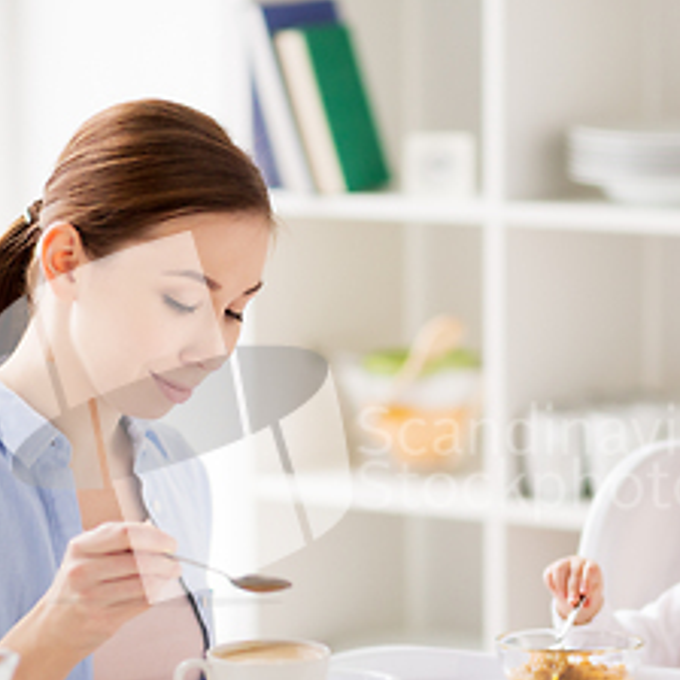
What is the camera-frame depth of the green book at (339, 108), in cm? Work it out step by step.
Edge pixels: (307, 26), (356, 193)
True size across the line of sight ≈ 19.3 cm
Apparent size = √((356 − 307)² + (193 − 26)²) = 174 px
Focal length ≈ 3330 px
Depth = focal length × true size ÷ apparent size = 3330 × 19.3 ÷ 174 = 369.4 cm
